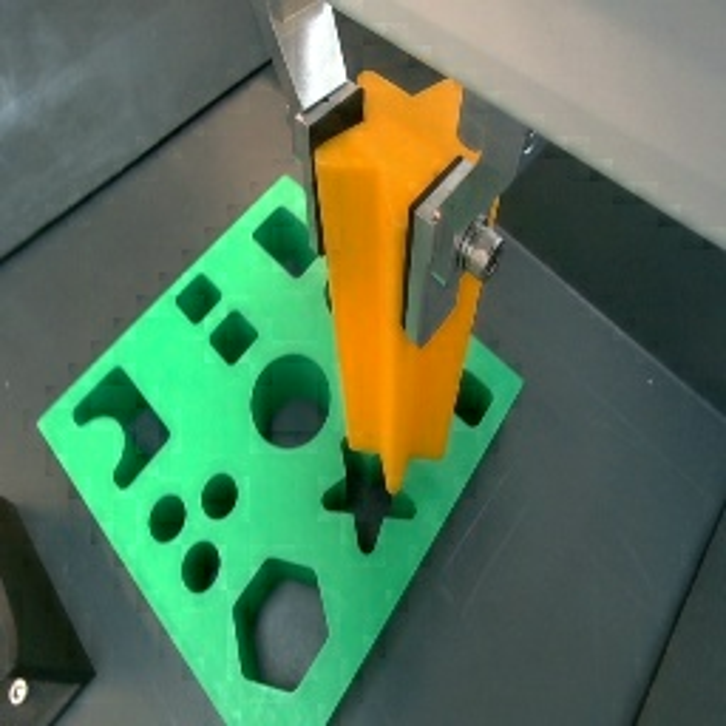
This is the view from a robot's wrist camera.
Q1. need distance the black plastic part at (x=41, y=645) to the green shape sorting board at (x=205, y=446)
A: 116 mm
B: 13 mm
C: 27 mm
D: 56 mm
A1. A

